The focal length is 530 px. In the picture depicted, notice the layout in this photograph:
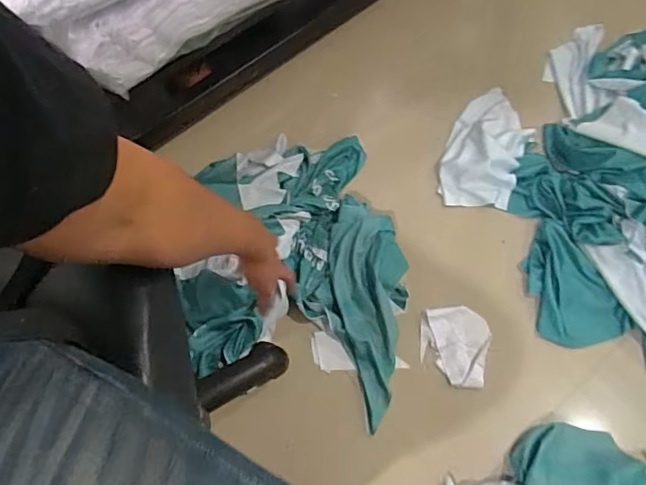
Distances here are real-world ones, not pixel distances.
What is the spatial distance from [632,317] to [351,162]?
552 millimetres

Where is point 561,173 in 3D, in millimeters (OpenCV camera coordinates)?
(433, -126, 949)

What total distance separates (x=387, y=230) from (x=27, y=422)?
0.674 m

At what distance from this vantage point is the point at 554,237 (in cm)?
91.4

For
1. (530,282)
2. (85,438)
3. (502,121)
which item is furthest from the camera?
(502,121)

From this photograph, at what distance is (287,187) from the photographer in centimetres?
96.2

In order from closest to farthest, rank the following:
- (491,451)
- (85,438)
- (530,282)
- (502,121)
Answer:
1. (85,438)
2. (491,451)
3. (530,282)
4. (502,121)

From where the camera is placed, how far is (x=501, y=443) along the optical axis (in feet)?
2.588

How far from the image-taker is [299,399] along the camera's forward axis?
847 mm

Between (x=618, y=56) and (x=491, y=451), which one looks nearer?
(x=491, y=451)

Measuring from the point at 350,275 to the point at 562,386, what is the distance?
0.383 m

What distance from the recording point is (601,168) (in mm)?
902

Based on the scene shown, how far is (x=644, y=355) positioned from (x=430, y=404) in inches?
13.93

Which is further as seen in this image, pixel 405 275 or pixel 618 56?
pixel 618 56

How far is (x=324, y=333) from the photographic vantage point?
34.71 inches

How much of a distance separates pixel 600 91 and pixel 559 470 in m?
0.693

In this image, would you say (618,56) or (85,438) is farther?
(618,56)

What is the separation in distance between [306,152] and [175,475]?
2.459 ft

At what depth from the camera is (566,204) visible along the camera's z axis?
908 millimetres

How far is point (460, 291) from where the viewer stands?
904 millimetres

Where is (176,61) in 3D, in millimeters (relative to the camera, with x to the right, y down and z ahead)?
(-259, -320, 947)

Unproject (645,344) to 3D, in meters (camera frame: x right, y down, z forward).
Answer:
(0.520, 0.165, 0.838)

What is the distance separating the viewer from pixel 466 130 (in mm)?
1014
